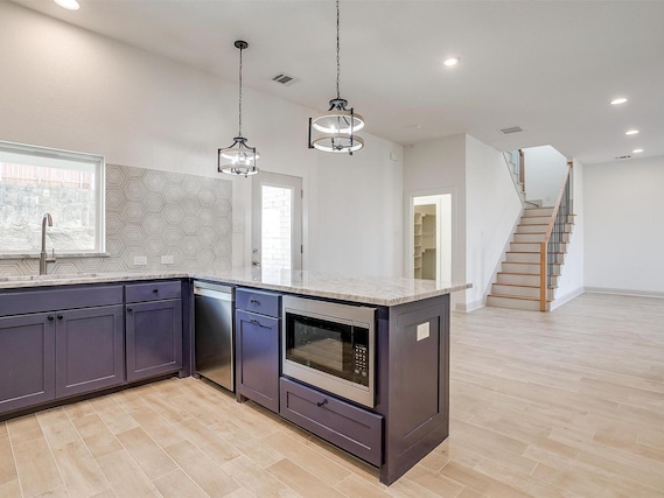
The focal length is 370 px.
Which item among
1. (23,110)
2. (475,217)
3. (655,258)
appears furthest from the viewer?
(655,258)

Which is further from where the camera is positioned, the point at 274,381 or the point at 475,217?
the point at 475,217

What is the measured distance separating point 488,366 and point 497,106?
3.42 meters

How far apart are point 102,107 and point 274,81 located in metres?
1.80

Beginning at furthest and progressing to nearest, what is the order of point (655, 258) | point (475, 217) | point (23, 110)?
point (655, 258) > point (475, 217) > point (23, 110)

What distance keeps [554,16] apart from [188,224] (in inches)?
147

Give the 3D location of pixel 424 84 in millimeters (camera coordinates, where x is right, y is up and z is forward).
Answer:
(1063, 1904, 4363)

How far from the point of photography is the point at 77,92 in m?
3.16

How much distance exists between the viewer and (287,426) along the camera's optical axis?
240 cm

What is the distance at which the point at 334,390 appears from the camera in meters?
2.05

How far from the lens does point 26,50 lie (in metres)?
2.91

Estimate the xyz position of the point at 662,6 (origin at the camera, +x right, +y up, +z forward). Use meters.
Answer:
(2.55, 1.88, 2.96)

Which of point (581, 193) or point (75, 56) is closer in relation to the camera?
point (75, 56)

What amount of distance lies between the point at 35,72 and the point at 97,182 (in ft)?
3.07

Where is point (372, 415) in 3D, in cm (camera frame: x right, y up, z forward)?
(20, -83, 186)

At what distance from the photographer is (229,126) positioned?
419 cm

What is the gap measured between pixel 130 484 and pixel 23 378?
124 centimetres

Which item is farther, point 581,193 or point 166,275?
point 581,193

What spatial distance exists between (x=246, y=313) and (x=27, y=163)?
2.23 m

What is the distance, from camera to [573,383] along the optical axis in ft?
10.4

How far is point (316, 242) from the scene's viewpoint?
5.18m

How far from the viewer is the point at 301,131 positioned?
16.3 ft

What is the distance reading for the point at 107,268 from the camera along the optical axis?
10.8ft
